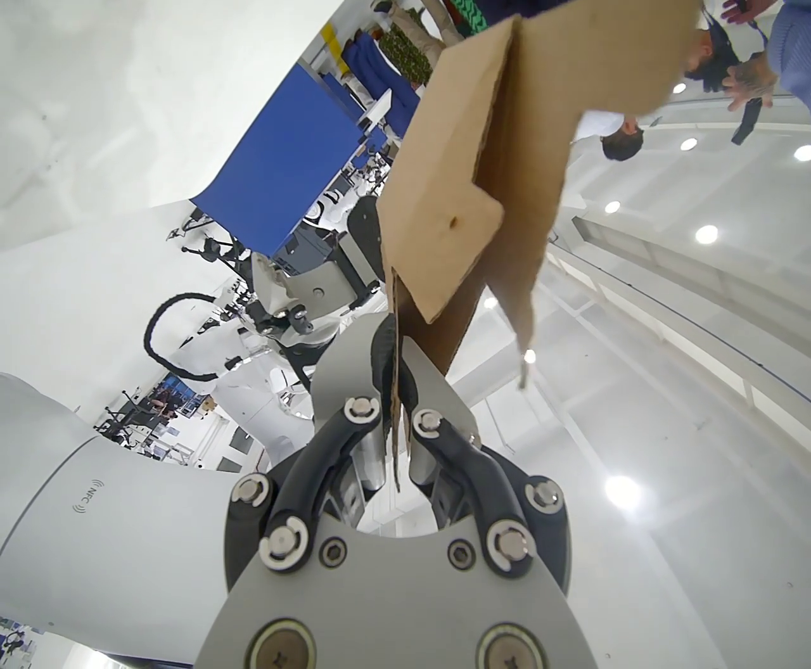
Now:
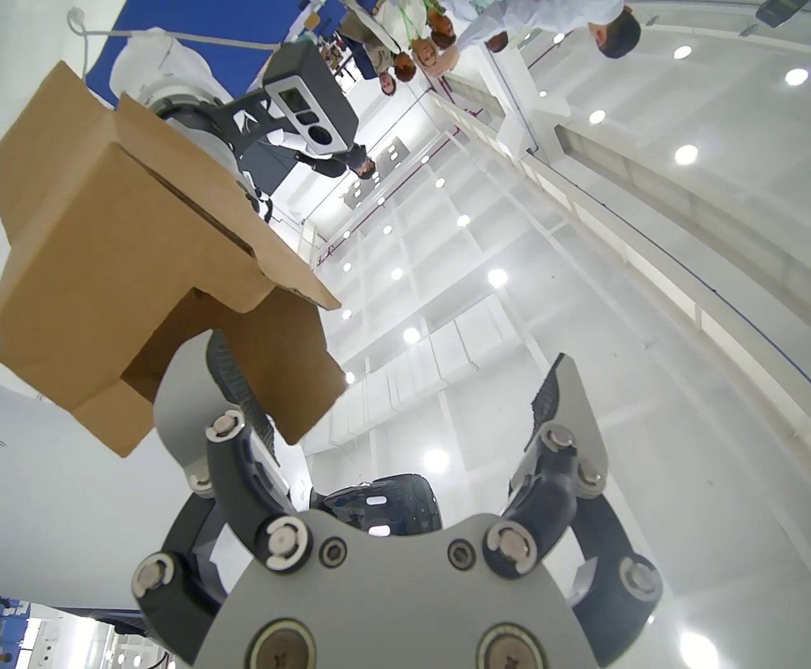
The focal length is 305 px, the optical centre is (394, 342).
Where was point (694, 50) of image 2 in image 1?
[699, 141]
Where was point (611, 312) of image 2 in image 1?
[654, 390]
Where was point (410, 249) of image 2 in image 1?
hidden
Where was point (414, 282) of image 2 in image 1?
hidden
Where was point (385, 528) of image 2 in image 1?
hidden
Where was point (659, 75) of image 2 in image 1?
[669, 167]
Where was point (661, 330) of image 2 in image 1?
[712, 409]
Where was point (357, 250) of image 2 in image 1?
hidden
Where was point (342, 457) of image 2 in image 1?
hidden
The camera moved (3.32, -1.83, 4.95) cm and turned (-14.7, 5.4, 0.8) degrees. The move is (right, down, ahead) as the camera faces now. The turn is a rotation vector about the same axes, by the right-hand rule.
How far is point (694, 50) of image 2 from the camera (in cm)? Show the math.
Same point in image 1: (699, 141)
Lens distortion: too large to triangulate
Estimated depth ~ 355.7 cm
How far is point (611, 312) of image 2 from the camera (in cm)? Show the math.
Same point in image 1: (654, 390)
Lens distortion: too large to triangulate
Estimated depth ~ 423.9 cm
